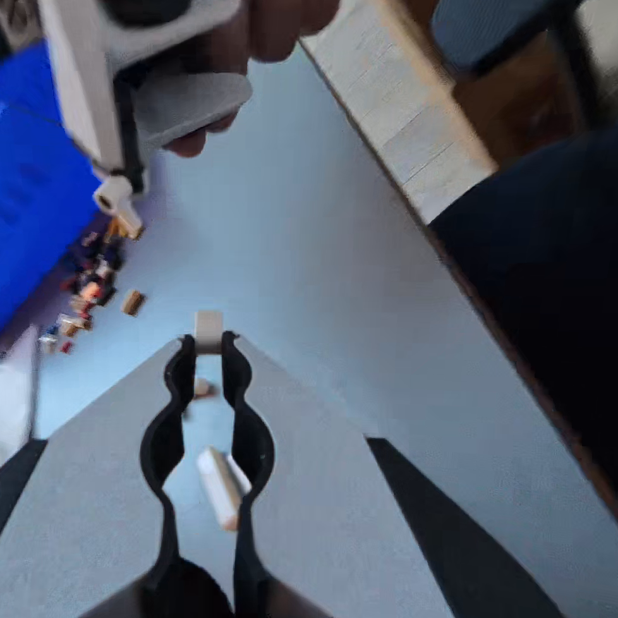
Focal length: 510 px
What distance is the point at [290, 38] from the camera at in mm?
The z-distance from the camera to the point at [290, 38] is 236 mm.
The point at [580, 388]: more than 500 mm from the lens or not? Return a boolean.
false
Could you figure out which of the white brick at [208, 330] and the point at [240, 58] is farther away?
Of the white brick at [208, 330] and the point at [240, 58], the more distant from the viewpoint is the point at [240, 58].
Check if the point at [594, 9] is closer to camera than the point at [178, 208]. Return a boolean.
false
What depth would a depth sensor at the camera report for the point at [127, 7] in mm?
The point at [127, 7] sits 165 mm from the camera.
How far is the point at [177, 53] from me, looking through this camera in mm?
Judging by eye, the point at [177, 53] is 209 mm from the camera.
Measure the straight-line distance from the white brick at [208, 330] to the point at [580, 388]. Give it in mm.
distance from the white brick at [208, 330] to the point at [580, 388] is roughly 198 mm
